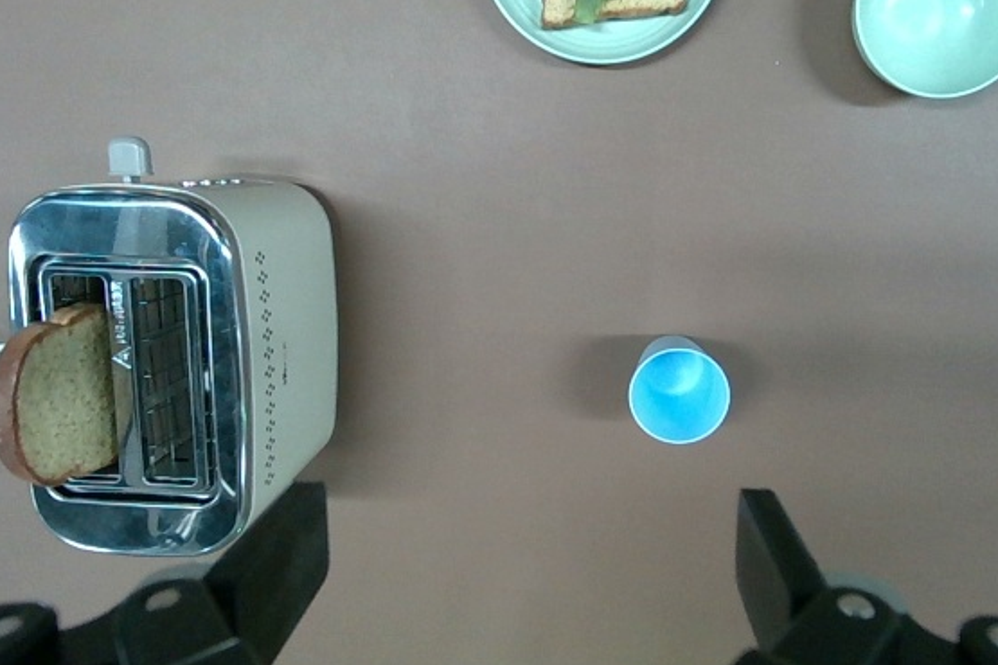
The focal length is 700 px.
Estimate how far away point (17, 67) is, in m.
0.597
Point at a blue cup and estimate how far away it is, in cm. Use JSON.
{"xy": [677, 390], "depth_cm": 60.6}
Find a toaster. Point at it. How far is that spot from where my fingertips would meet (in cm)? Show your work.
Where the fingertips would meet: at (533, 526), depth: about 16.4 cm
Toaster: at (209, 274), depth: about 44.4 cm
Forward = object depth - fingertip depth = 44.4 - 16.4 = 28.0 cm
Right of the fingertips: about -22.5 cm
Down from the fingertips: about -5.5 cm
Straight-line distance = sqrt(forward^2 + right^2 + down^2) = sqrt(28.0^2 + (-22.5)^2 + (-5.5)^2) = 36.3 cm
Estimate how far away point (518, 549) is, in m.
0.649
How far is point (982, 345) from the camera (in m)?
0.605
